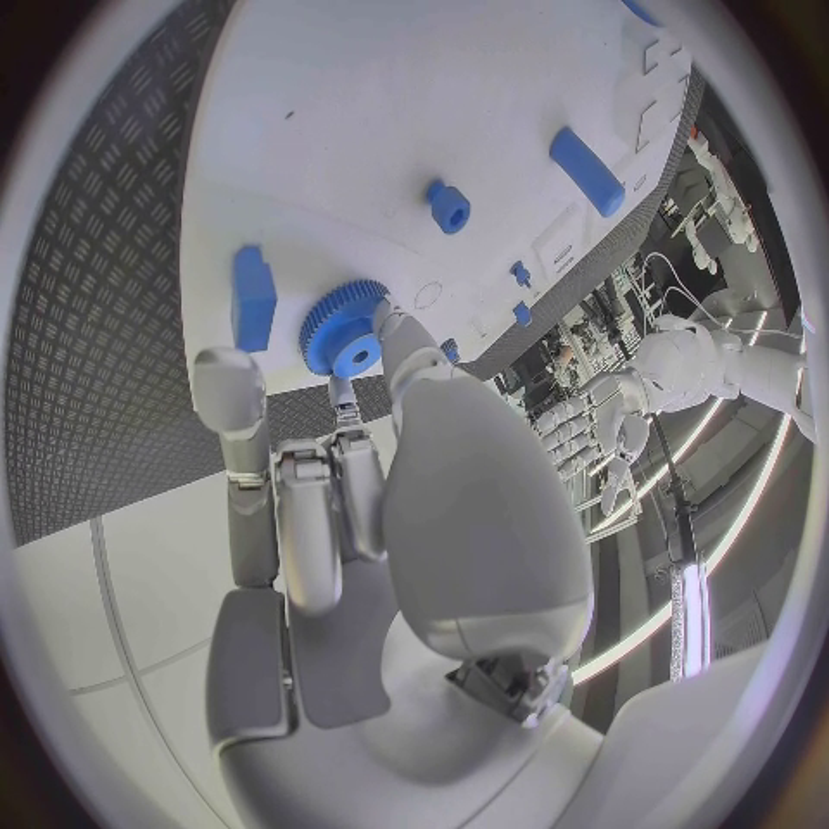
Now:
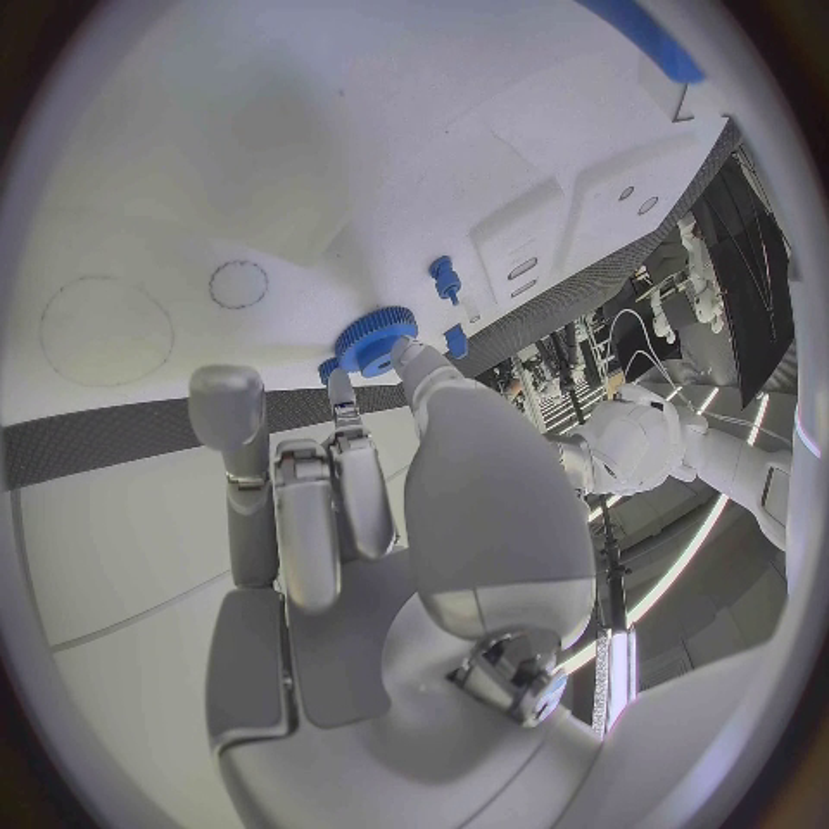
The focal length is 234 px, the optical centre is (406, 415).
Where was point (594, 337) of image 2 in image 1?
[638, 285]
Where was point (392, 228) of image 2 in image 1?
[498, 254]
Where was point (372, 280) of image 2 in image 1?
[483, 283]
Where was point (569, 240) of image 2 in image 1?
[589, 226]
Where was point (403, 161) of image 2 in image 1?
[508, 224]
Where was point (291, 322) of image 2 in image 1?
[438, 314]
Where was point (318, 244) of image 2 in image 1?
[466, 268]
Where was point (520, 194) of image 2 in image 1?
[557, 216]
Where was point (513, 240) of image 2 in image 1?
[556, 241]
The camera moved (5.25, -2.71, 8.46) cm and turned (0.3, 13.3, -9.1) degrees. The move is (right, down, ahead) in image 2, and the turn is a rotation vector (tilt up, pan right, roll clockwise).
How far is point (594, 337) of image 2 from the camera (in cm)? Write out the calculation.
In image 1: (638, 285)
Lens distortion: too large to triangulate
Depth: about 344.7 cm
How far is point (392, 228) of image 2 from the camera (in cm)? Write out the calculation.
In image 1: (498, 254)
Lens distortion: too large to triangulate
Depth: about 8.4 cm
